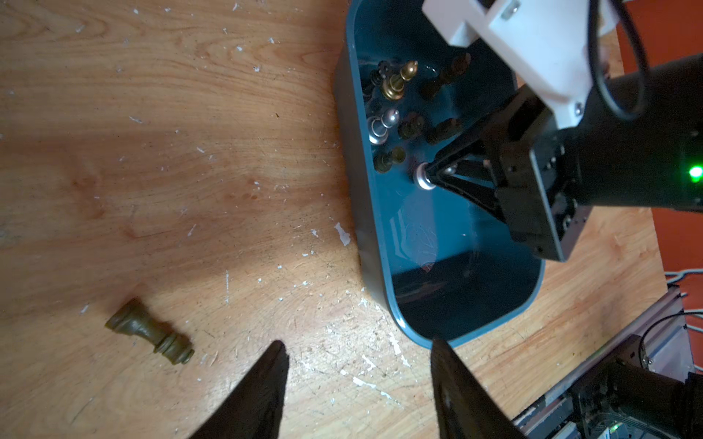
* **camera depth of point x=296, y=275 (centimetres):** 19.4
* **point x=193, y=170 camera depth (centimetres):** 17.2
* **point x=356, y=334 camera distance (centimetres):** 21.0
* **depth gap point x=326, y=413 vs point x=84, y=342 (centimetres):** 5.2
* **point x=317, y=302 depth value (centimetres):** 19.9
* **point x=104, y=23 depth (from camera) (centimetres):** 15.8
